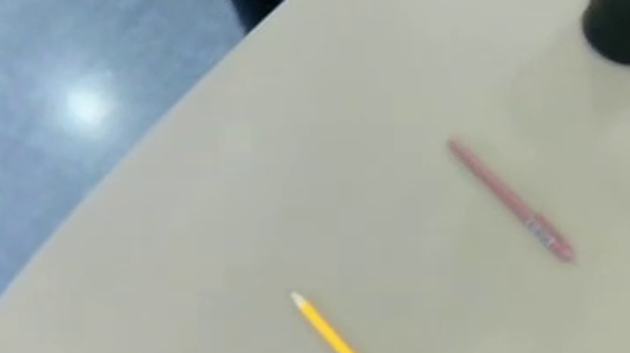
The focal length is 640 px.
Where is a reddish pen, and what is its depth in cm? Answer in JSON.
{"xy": [539, 225], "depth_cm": 50.4}
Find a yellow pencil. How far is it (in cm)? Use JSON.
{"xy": [308, 311], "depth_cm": 49.7}
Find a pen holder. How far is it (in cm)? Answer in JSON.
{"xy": [625, 32], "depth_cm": 50.3}
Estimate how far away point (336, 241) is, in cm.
51.9
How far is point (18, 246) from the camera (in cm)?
161.0
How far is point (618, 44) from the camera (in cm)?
52.5
